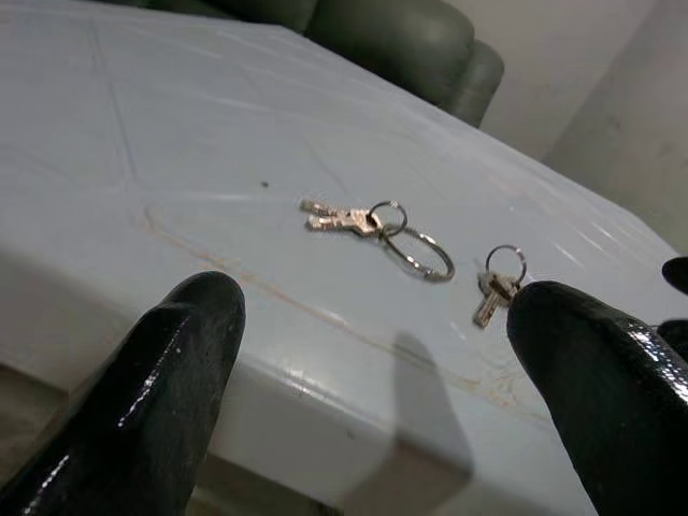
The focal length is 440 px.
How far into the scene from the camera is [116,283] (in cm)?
12.0

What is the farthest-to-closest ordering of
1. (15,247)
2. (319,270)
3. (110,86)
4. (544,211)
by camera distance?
1. (544,211)
2. (110,86)
3. (319,270)
4. (15,247)

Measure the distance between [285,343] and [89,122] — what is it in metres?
0.129

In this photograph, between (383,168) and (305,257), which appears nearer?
(305,257)

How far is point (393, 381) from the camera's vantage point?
13.1cm

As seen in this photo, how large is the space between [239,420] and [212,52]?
344 mm

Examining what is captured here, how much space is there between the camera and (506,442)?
5.17 inches

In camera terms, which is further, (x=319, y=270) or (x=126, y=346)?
(x=319, y=270)

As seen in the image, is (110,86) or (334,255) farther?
(110,86)

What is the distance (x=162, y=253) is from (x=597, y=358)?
0.116 metres

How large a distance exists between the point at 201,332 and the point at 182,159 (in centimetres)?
13.0

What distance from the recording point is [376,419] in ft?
0.404

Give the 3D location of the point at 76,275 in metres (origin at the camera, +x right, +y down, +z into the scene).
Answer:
(-0.075, 0.005, 0.119)

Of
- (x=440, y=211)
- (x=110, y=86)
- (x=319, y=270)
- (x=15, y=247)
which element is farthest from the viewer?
(x=440, y=211)

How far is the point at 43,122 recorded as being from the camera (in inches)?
6.29

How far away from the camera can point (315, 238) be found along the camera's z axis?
18.2cm

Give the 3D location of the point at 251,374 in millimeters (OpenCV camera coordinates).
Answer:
(-27, 32, 120)

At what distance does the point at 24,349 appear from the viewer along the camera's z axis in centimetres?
12.6

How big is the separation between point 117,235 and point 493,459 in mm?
128

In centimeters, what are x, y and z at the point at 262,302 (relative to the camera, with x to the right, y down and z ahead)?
(-2.7, 1.4, 13.4)

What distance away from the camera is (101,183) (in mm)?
147

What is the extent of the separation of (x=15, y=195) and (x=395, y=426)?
127 mm

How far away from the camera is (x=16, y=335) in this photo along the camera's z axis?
12.5 centimetres
